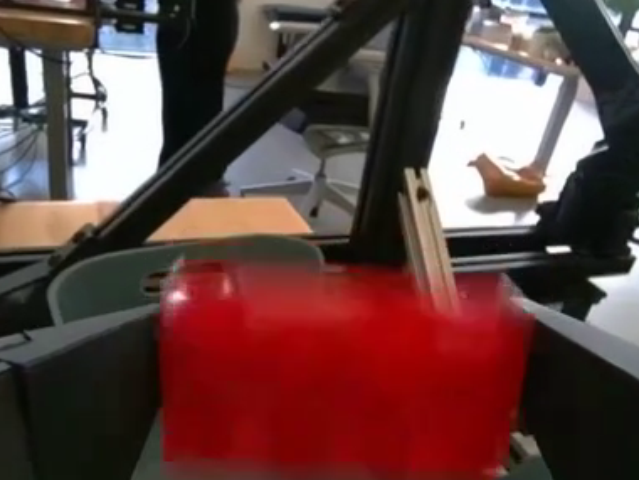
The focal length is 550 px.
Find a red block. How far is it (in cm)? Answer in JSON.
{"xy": [335, 384], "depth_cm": 9.2}
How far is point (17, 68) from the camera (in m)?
2.498
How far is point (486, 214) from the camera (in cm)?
279.5
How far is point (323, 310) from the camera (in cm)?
9.1
